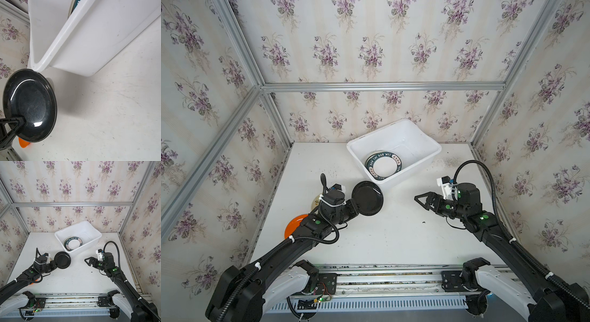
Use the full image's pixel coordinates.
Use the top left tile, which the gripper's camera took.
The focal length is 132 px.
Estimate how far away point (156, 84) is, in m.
0.22
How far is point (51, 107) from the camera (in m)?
0.27
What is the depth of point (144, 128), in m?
0.22
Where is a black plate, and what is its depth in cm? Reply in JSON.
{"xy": [30, 104], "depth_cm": 31.1}
